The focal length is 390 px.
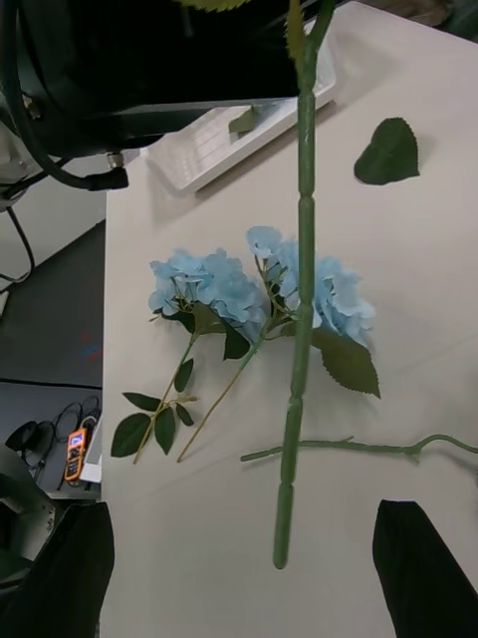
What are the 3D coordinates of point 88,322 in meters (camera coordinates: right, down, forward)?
(-0.842, 0.013, 2.260)

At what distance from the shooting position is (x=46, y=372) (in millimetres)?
2216

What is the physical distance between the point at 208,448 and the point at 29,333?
2501 mm

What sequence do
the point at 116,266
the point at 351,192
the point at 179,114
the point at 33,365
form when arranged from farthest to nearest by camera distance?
the point at 33,365 → the point at 116,266 → the point at 351,192 → the point at 179,114

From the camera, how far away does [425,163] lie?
0.50 m

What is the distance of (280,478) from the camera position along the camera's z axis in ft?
1.26

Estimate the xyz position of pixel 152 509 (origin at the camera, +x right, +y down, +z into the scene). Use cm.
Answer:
(-9.2, 21.5, 44.2)

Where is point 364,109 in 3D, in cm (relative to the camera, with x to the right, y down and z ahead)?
(21.2, -34.1, 62.7)

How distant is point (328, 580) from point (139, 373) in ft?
1.19

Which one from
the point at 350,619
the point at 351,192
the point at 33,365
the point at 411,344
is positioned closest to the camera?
the point at 350,619

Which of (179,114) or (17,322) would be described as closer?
(179,114)

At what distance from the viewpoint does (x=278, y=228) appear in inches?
22.96

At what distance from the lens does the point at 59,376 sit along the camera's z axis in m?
2.12

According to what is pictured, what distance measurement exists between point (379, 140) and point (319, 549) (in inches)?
19.71

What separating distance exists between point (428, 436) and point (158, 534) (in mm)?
295

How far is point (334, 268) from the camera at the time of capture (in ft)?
1.12

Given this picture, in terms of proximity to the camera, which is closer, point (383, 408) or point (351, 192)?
point (383, 408)

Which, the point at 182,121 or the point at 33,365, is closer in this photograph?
the point at 182,121

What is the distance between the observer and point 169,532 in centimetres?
41.5

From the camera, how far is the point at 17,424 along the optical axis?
82.36 inches

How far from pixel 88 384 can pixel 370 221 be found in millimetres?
1767

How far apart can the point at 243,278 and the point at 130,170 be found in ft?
2.29

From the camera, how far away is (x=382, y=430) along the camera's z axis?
0.36 meters
